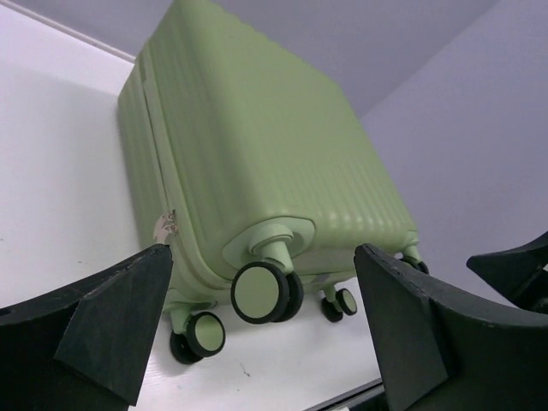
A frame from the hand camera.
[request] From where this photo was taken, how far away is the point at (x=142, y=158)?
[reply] About 476 mm
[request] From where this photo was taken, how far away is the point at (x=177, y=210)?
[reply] About 395 mm
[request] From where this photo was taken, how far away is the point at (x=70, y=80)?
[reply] About 550 mm
